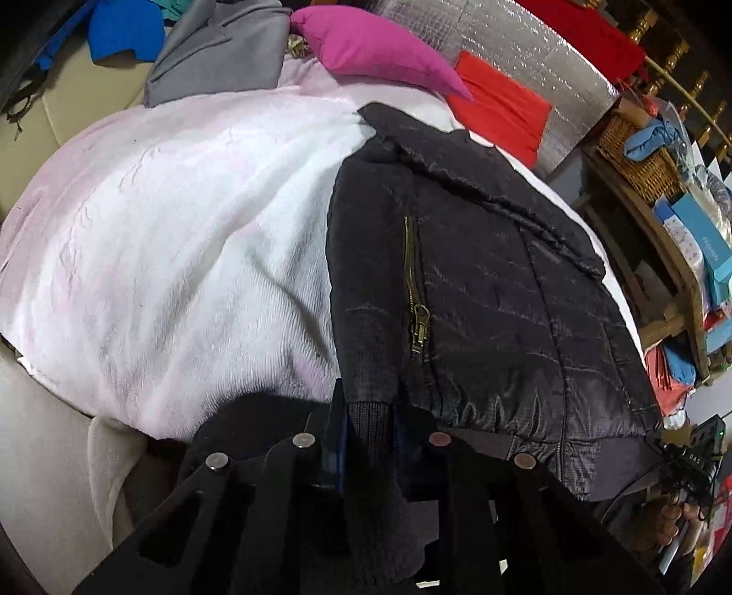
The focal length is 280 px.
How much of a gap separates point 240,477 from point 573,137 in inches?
53.47

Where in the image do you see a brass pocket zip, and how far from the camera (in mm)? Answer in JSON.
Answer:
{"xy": [420, 329], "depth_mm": 206}

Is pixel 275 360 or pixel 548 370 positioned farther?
pixel 548 370

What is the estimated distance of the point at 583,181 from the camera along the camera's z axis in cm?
90.7

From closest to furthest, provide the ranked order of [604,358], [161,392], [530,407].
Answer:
[161,392]
[530,407]
[604,358]

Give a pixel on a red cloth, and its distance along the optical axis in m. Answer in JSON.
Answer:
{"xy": [503, 115], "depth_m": 0.692}

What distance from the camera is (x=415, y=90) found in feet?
1.57

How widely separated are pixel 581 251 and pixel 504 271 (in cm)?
28.7

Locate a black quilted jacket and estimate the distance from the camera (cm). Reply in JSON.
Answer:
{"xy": [481, 293], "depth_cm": 25.9}

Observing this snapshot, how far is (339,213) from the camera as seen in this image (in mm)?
221

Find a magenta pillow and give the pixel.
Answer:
(375, 51)

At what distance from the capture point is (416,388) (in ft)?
0.59

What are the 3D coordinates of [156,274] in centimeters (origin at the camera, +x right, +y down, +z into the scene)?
(-17.4, -3.1, 18.8)

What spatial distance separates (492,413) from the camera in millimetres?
185

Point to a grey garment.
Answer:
[220, 55]

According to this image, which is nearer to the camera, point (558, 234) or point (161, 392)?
point (161, 392)

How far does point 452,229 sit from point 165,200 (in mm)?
313

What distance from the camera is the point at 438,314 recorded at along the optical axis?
226mm

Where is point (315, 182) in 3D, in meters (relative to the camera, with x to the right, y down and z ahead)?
(-0.053, -0.141, 0.285)

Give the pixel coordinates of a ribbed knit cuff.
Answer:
[368, 421]

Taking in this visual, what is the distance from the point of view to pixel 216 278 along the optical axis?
0.672ft

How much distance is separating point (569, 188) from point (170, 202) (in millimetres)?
1451

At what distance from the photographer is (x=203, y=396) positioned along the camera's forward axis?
0.17 meters
